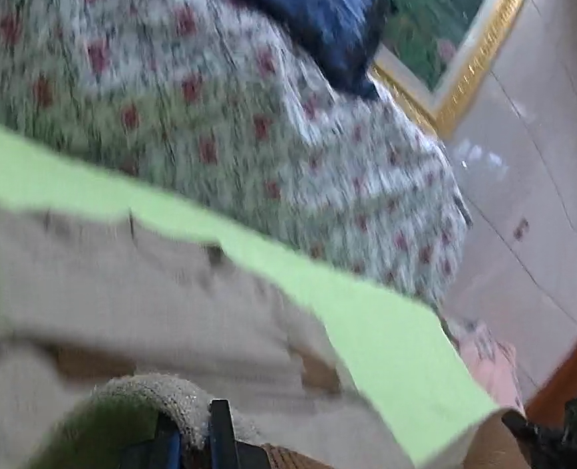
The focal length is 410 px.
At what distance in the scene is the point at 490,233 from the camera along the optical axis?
1.641 meters

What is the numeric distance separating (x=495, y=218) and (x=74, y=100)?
1622 millimetres

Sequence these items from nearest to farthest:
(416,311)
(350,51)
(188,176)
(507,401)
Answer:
1. (188,176)
2. (350,51)
3. (416,311)
4. (507,401)

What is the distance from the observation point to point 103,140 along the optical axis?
573 millimetres

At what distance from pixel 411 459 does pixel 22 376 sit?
0.485 meters

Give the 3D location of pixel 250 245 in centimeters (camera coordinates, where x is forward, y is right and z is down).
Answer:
(72.2, -6.7, 2.0)

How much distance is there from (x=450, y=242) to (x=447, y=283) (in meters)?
0.136

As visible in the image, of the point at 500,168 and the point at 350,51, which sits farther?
the point at 500,168

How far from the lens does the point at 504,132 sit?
1405mm

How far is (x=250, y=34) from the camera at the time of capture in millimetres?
607

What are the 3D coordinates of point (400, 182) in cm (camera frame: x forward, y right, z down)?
(97.7, 27.7, -13.1)

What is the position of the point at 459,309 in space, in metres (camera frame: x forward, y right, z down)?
(1.757, 0.799, 0.307)

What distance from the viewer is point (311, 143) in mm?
748

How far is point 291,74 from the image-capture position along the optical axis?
0.691m

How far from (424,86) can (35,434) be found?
121.4 cm

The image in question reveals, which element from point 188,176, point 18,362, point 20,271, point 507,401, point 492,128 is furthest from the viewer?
point 507,401

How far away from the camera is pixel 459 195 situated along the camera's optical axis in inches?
45.97

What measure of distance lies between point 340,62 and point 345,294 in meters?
0.463

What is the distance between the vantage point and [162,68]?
1.819 feet

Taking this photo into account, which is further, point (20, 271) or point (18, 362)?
point (20, 271)

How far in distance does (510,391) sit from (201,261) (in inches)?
73.87

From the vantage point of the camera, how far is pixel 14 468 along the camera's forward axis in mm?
176

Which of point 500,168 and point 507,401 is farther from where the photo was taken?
point 507,401
